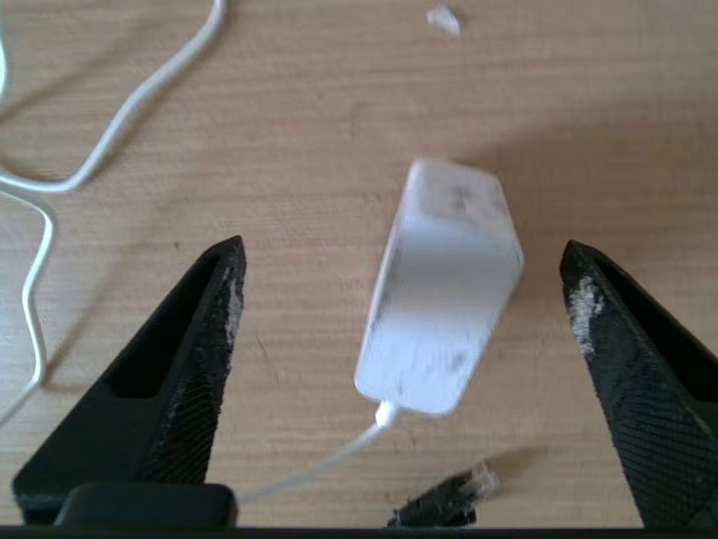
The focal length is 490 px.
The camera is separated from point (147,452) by 6.6 centimetres.
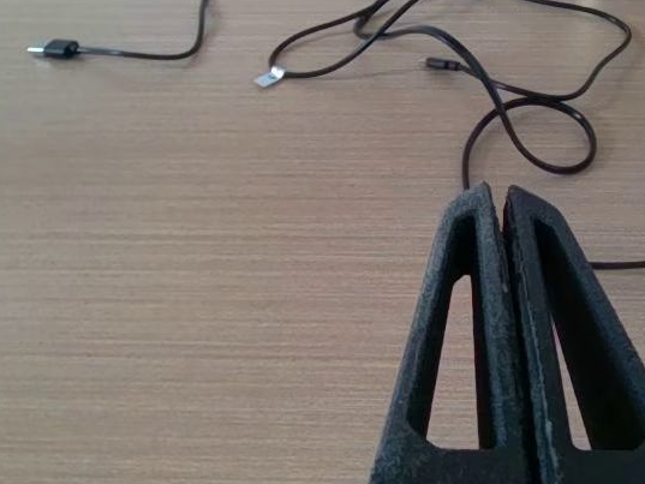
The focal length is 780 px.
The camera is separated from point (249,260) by 37.6 centimetres.
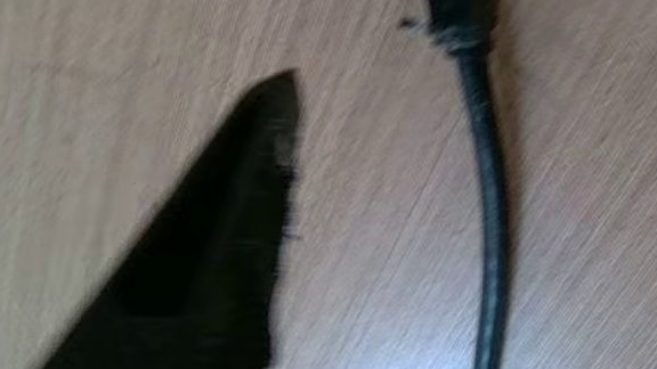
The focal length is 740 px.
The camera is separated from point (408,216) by 14.8 centimetres.
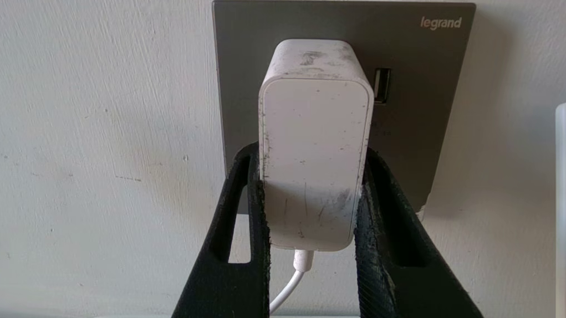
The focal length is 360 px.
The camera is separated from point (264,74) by 14.1 centimetres.
